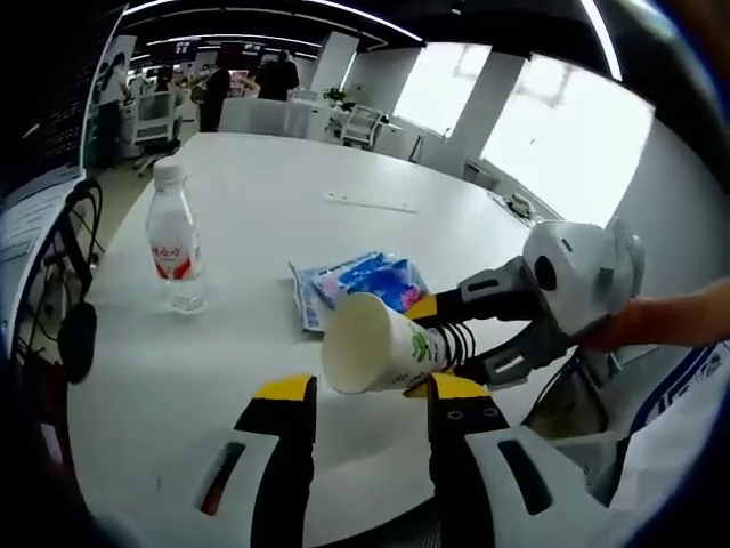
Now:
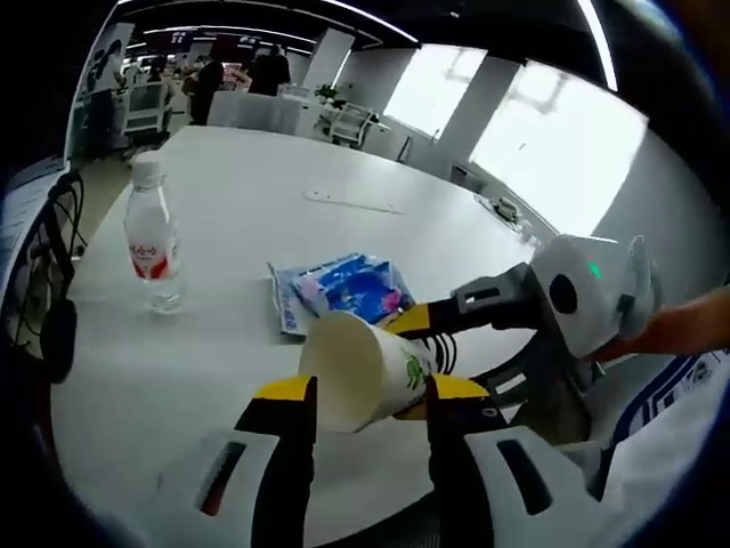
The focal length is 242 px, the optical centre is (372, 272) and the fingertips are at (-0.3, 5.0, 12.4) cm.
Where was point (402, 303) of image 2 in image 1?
[419, 298]
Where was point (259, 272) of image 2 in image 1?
[281, 272]
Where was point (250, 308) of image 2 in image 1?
[272, 307]
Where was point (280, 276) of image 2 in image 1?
[301, 276]
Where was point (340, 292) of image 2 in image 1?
[360, 289]
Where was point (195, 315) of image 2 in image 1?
[218, 315]
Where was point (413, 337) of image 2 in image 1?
[427, 325]
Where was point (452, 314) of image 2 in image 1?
[456, 303]
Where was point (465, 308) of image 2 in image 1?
[468, 298]
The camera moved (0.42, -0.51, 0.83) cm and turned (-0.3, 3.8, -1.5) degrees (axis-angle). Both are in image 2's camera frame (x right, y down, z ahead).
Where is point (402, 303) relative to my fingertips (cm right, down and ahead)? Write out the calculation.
Match in image 1: (419, 298)
Lens distortion: small
Without the rotation = (419, 298) rotated by (0.3, -3.8, 1.5) degrees = (402, 297)
Shift in y = 297 - 303 = -6 px, too small to triangulate
Depth by eye ~ 35.4 cm
Right of the camera = (x - centre x) * depth / focal length = (402 - 372) * 35.4 / 242 = 4.4 cm
Down from the camera = (y - centre y) * depth / focal length = (303 - 272) * 35.4 / 242 = 4.5 cm
Offset = (right, down, depth) - fingertips = (4.4, 4.5, 35.4) - (-0.3, 5.0, 12.4) = (4.7, -0.5, 23.0) cm
Between the fingers? no
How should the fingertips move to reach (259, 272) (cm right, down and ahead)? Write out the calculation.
Match in image 1: (281, 272)
Lens distortion: small
Without the rotation = (281, 272) rotated by (0.3, -3.8, 1.5) degrees = (262, 268)
Shift in y = 268 - 272 = -4 px, too small to triangulate
Depth by eye ~ 31.2 cm
Right of the camera ~ -15.8 cm
Down from the camera ~ 0.0 cm
Offset = (right, down, depth) - fingertips = (-15.8, 0.0, 31.2) - (-0.3, 5.0, 12.4) = (-15.5, -5.0, 18.8) cm
Between the fingers? no
